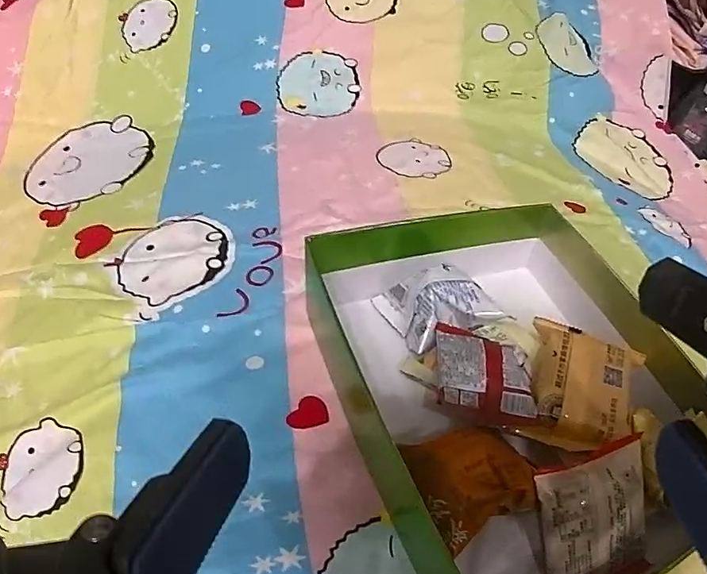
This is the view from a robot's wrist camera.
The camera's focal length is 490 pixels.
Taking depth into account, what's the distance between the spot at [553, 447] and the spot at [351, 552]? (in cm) 13 cm
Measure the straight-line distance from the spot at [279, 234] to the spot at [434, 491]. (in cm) 26 cm
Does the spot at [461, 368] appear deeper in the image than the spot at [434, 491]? yes
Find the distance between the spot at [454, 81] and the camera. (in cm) 59 cm
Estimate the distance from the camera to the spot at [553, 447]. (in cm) 26 cm
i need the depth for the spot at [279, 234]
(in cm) 42 cm
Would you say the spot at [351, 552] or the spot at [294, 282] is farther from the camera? the spot at [294, 282]
